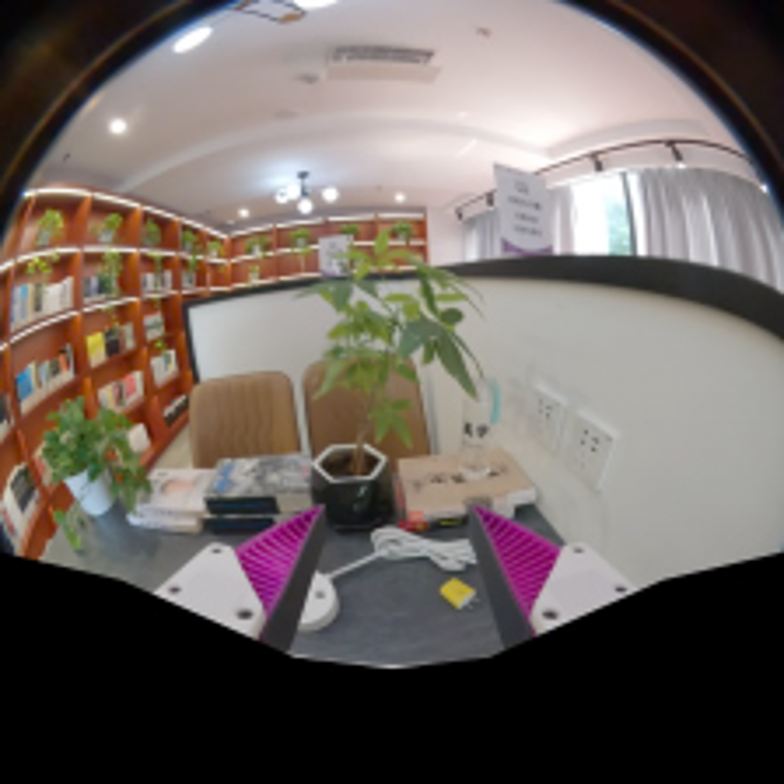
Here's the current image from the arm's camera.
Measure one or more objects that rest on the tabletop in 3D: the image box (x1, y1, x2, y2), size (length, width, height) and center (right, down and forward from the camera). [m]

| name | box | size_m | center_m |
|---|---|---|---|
| yellow object | [441, 578, 476, 609] | [0.044, 0.026, 0.019] | [0.089, 0.280, 0.345] |

